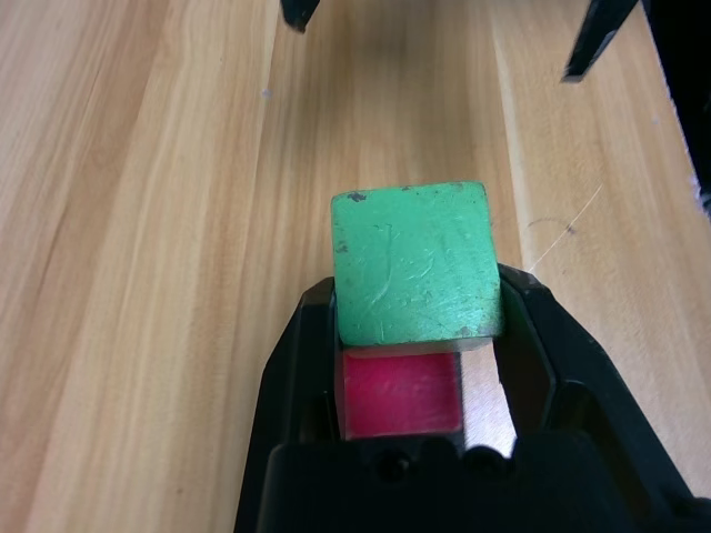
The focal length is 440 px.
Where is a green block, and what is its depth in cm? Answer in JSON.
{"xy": [416, 271], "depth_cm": 11.2}
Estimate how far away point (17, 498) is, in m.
0.191
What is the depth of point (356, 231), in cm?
11.6
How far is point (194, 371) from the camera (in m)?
0.206
